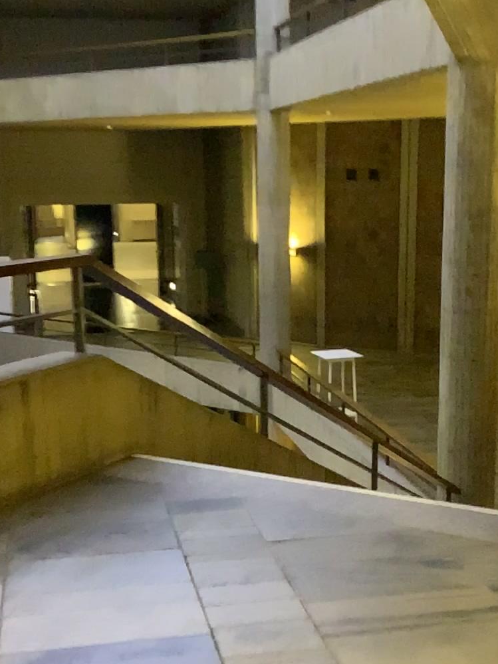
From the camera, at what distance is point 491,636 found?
297 centimetres

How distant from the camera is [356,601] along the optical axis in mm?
3224

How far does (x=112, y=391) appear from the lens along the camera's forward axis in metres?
4.80

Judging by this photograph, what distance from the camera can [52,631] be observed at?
9.94 feet

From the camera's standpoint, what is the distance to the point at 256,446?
4930mm

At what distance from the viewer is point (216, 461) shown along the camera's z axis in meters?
4.73

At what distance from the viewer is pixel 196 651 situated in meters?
2.90

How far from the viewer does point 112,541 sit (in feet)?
12.3

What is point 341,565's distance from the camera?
3.51 m
